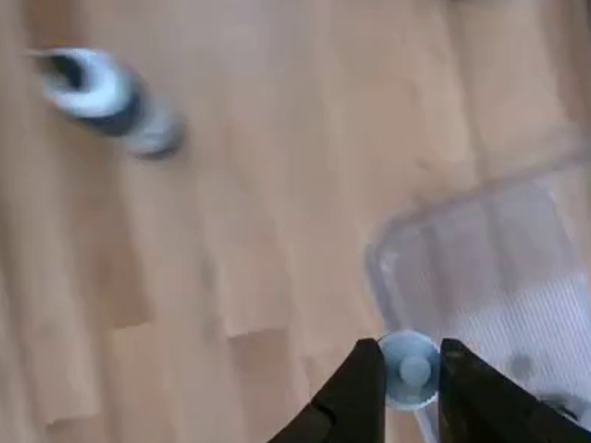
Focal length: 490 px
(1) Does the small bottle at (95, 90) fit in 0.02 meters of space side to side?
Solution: No
